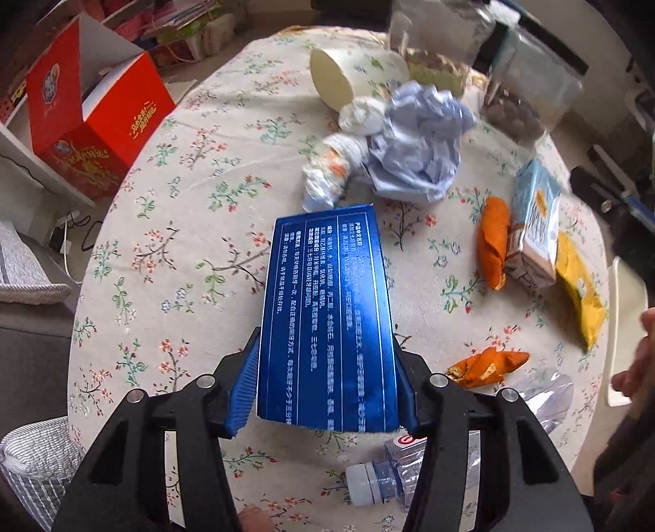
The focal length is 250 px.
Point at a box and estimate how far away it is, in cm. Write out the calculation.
Pixel: (327, 315)
Edge pixels: (261, 327), (391, 317)
Apparent span = √((391 - 261)² + (327 - 317)²) = 130 px
True span ≈ 5.5 cm
Depth = focal length × true span / apparent span = 250 × 5.5 / 130 = 10.6 cm
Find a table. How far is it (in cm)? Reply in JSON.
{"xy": [172, 245], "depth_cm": 18.5}
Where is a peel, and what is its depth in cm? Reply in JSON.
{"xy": [493, 245], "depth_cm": 15.6}
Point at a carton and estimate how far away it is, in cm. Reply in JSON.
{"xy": [532, 228], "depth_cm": 15.2}
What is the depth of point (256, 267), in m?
0.18
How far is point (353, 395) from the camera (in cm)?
8.3
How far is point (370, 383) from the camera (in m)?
0.08
